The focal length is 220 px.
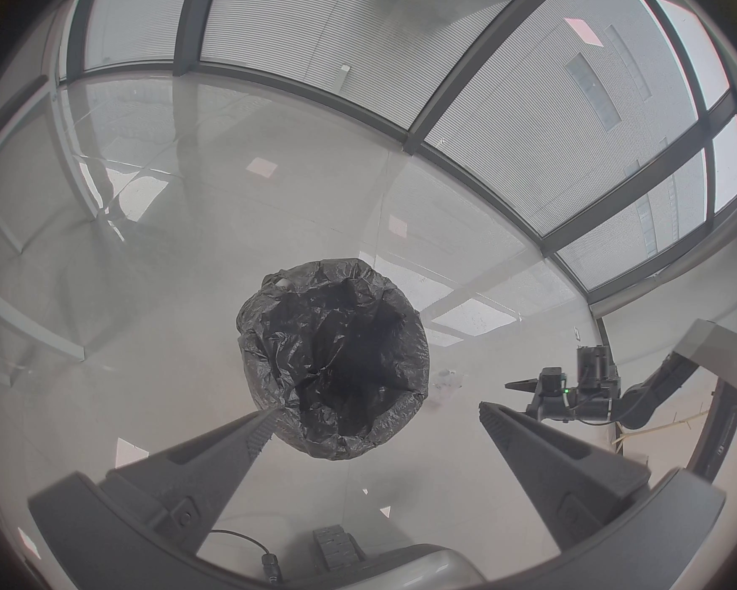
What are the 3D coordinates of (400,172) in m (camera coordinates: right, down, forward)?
(0.151, -0.585, 0.953)

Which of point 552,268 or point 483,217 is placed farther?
point 552,268

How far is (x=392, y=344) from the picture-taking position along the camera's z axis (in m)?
0.305

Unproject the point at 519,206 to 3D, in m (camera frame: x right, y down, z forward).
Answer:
(1.104, -0.665, 1.335)

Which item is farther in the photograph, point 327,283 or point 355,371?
point 355,371

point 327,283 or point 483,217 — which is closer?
point 327,283

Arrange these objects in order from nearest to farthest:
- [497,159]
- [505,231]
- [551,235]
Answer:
[497,159], [505,231], [551,235]

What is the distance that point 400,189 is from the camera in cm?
88.0

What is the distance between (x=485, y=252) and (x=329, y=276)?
0.992m

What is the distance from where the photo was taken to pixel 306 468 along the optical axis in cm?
34.5

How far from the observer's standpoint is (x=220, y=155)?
0.551m

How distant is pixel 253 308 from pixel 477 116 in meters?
1.412

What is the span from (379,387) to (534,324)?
1108 millimetres

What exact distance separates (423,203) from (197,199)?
84.3cm

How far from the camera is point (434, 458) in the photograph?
18.15 inches

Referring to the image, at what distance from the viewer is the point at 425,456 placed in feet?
1.490

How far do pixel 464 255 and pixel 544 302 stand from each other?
30.77 inches

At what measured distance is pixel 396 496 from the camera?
1.253ft

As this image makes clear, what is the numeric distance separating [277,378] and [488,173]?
1581 mm

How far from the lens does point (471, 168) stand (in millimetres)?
1191

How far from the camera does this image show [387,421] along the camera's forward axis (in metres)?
0.218

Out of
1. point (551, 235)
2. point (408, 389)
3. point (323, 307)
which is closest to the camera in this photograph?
point (408, 389)

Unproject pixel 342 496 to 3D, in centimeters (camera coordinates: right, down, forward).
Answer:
(-5.7, 41.5, 34.3)
